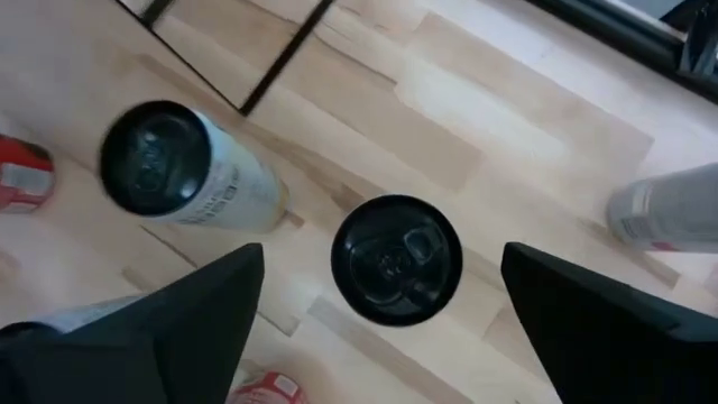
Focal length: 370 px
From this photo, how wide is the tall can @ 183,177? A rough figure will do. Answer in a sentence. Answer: To grasp the tall can @ 183,177, the gripper must open about 2 inches.
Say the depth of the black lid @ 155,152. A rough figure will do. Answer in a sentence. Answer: The distance from the camera to the black lid @ 155,152 is 7 inches.
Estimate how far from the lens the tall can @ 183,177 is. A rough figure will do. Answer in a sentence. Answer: In camera coordinates, the tall can @ 183,177 has a depth of 6 inches.
